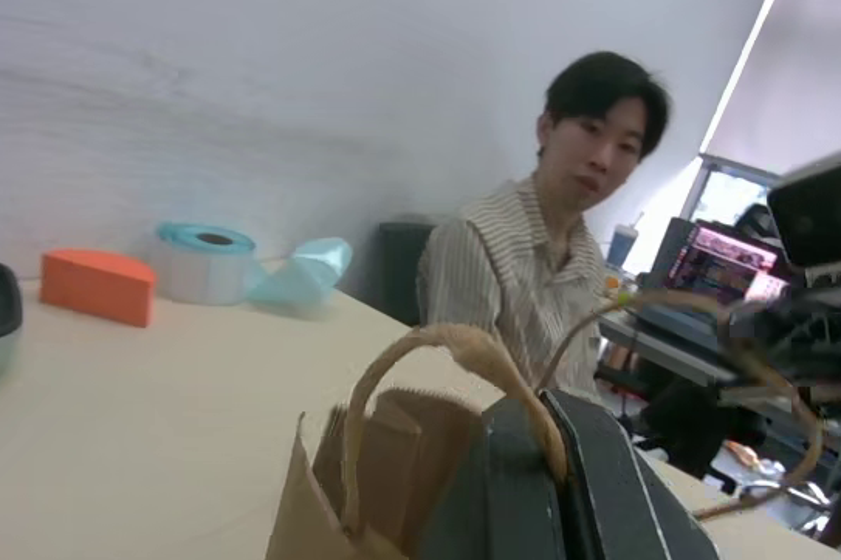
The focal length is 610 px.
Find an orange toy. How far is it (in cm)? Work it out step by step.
Position in the image: (126, 291)
Edge pixels: (42, 268), (151, 296)
Span in the image = √((151 − 42)² + (296 − 268)²) = 113 px
Actual span ≈ 10.6 cm
Depth = focal length × actual span ÷ span in the image = 610 × 10.6 ÷ 113 = 57.2 cm
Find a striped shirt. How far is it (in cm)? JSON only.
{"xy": [488, 273], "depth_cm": 90.0}
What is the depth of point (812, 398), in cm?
25.0
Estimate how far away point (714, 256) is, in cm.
125.7
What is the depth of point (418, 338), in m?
0.093
